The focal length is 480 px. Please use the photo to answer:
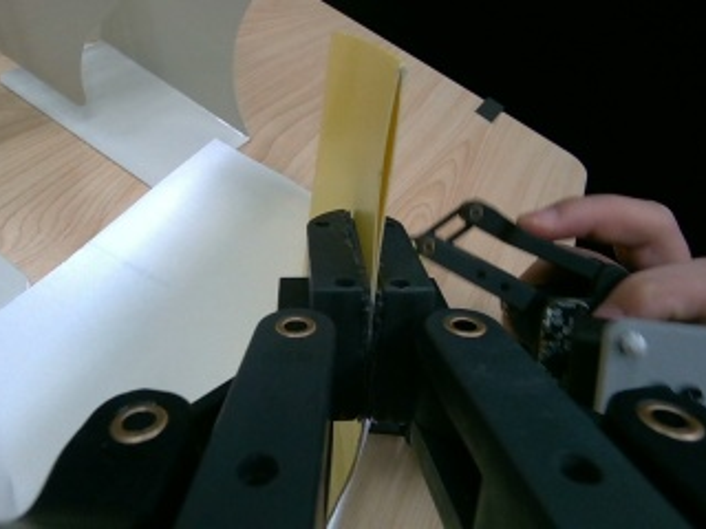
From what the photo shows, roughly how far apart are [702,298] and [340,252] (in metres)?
0.154

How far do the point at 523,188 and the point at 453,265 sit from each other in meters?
0.267

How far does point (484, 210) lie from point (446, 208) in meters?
0.174

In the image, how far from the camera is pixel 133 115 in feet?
0.976

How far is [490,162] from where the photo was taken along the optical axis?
437 millimetres

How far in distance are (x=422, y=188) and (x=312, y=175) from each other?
0.297ft

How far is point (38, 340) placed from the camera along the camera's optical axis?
19.5 cm

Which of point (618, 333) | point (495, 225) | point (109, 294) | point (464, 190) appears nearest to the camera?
point (618, 333)

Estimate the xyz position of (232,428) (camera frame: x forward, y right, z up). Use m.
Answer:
(0.056, -0.014, -0.019)

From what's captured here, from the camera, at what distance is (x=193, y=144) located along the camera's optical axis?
0.993 feet

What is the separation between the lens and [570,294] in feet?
0.650

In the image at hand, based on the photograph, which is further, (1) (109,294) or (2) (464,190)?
(2) (464,190)

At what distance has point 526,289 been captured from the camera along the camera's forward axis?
0.633 feet

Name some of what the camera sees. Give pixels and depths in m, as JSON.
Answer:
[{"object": "white pages", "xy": [115, 331], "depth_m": 0.211}]

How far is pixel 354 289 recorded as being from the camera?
0.086 meters

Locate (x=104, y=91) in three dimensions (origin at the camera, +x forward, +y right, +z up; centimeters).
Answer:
(30.1, -16.3, 11.4)

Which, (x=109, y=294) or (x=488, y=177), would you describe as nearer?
(x=109, y=294)

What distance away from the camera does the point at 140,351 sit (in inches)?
8.28
